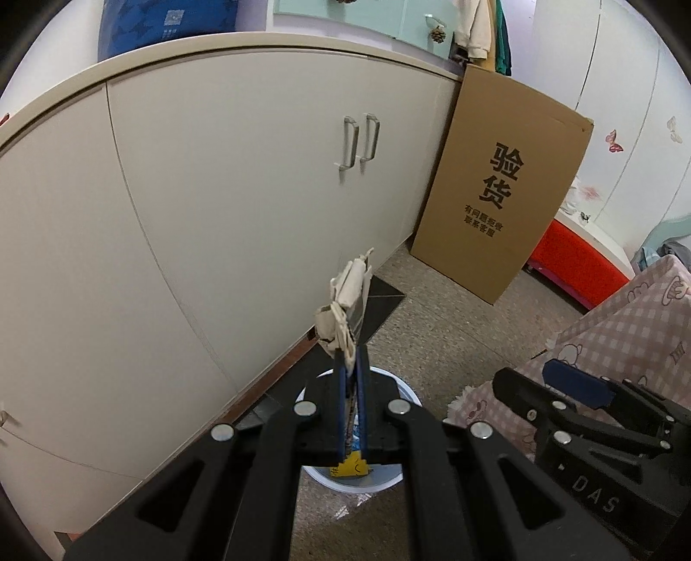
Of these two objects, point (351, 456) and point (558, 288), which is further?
point (558, 288)

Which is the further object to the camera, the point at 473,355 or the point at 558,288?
the point at 558,288

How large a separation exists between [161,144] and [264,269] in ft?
0.93

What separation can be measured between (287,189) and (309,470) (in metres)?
0.45

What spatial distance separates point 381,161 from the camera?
1.807 ft

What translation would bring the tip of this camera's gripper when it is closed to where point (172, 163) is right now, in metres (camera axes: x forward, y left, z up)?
(0.075, 0.178, 0.162)

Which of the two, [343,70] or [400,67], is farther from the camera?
[400,67]

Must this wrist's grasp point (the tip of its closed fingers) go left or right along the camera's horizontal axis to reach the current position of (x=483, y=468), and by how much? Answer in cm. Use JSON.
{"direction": "right", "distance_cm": 3.5}

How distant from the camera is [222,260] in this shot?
34.5 centimetres

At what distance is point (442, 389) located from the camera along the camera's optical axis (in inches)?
29.32

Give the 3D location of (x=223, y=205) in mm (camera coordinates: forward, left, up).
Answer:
(295, 155, 104)

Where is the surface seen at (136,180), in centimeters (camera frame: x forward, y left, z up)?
(18.0, 20.4, 10.4)

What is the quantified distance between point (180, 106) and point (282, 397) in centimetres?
71.1

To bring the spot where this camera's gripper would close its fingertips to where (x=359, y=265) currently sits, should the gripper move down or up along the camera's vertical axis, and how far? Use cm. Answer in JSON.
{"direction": "up", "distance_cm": 5.0}

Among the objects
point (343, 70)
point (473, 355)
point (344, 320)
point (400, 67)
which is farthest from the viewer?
point (473, 355)

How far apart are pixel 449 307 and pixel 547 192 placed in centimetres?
56.3

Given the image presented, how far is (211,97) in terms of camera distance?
19.1 centimetres

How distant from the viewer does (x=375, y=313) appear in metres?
0.91

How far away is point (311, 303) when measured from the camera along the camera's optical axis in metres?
0.67

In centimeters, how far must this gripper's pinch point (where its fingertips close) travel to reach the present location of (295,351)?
65.8

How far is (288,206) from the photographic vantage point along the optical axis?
40.0 cm

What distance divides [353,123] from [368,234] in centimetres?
37.2

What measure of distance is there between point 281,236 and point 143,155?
0.894 ft

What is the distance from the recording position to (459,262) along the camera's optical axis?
1.00m

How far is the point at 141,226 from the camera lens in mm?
214

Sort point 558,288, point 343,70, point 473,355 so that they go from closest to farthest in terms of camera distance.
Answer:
1. point 343,70
2. point 473,355
3. point 558,288

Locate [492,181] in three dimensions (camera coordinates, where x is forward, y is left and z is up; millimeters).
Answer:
(732, -475, 350)
